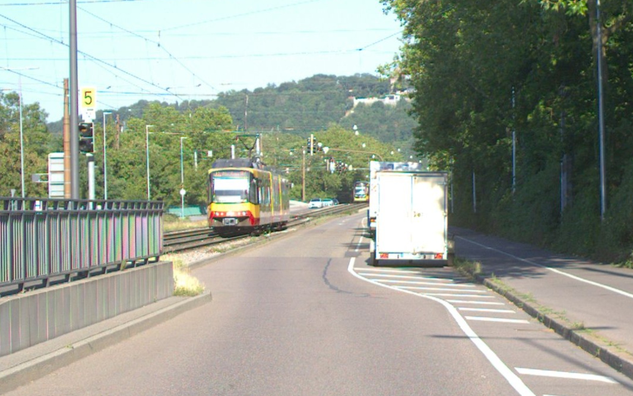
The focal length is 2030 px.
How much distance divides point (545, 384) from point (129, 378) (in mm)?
3767

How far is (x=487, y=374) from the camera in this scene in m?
19.4

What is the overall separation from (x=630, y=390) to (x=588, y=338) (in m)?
7.33

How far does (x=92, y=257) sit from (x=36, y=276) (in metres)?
3.50

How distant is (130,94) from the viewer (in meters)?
36.6

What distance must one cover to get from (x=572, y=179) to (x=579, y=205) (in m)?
2.72

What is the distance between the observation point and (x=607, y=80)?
195 feet

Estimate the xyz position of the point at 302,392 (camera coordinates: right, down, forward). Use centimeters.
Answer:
(-12, 163, 1719)

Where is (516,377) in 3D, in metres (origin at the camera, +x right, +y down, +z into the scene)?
(1.88, 1.67, 19.08)

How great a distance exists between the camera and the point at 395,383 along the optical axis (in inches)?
721

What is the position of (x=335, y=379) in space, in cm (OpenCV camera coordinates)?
(18, 165, 1856)

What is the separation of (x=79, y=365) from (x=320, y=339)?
5.09m

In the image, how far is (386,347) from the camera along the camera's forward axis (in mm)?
23085

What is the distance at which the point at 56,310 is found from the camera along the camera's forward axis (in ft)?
68.7

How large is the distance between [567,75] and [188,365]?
4443 cm

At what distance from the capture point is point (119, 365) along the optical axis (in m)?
19.7

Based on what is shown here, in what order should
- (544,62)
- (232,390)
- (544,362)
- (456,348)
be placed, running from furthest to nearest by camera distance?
(544,62) > (456,348) > (544,362) > (232,390)

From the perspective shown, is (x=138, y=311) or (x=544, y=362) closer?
(x=544, y=362)

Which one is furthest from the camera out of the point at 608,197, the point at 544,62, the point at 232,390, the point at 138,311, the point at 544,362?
the point at 544,62

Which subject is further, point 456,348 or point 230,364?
point 456,348

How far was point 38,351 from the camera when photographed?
1957 cm

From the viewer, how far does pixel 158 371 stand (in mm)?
19035

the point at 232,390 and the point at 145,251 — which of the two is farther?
the point at 145,251
